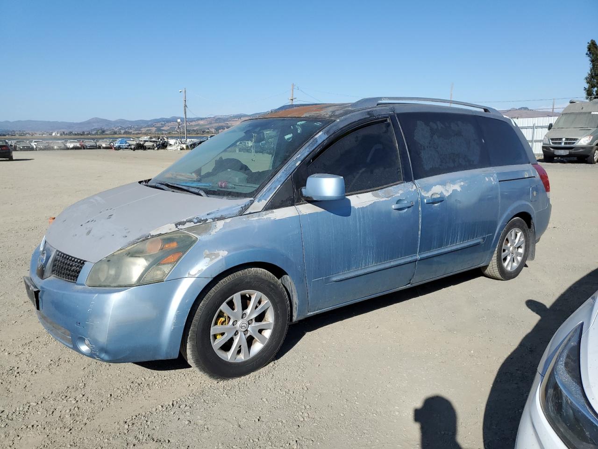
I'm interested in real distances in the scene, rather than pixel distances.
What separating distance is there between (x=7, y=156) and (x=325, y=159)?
112 feet

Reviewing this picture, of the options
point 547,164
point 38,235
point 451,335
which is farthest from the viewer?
point 547,164

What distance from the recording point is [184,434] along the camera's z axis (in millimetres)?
2744

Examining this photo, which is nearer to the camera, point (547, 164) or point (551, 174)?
point (551, 174)

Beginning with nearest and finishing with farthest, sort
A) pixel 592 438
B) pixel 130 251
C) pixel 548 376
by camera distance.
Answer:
pixel 592 438
pixel 548 376
pixel 130 251

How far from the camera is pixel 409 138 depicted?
4.21m

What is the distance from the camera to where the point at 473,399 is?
122 inches

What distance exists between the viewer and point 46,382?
3.23 metres

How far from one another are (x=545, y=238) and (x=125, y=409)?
6423 mm

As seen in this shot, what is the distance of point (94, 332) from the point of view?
287 cm

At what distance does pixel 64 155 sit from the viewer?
39.8m

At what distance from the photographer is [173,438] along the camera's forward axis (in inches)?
107

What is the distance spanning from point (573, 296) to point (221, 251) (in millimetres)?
3675

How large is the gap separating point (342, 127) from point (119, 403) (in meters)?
2.49

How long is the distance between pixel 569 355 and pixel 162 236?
2.27 m

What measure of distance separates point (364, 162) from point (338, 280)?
967 millimetres

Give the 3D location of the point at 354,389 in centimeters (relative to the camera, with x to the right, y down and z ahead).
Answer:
(37, 109, 319)

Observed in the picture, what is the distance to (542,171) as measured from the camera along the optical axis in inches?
215

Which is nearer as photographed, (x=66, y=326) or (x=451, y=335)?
(x=66, y=326)

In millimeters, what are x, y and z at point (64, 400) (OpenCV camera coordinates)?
(-1468, 1102, 3045)

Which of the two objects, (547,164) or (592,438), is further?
(547,164)

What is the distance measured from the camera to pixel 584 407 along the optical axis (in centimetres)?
177

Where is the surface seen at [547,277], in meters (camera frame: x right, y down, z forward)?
(2.78, 0.59, 5.42)
